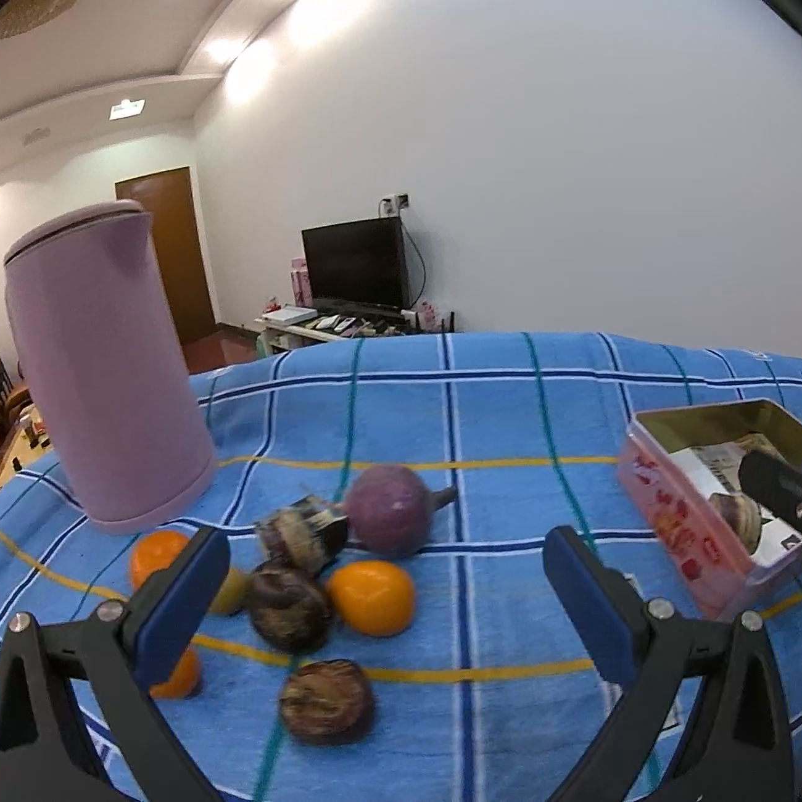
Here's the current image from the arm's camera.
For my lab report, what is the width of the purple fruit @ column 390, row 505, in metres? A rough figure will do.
It measures about 0.05 m.
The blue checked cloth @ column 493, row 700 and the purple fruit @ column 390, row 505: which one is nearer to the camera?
the blue checked cloth
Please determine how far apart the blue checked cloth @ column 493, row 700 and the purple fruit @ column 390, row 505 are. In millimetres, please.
They're about 106 mm apart.
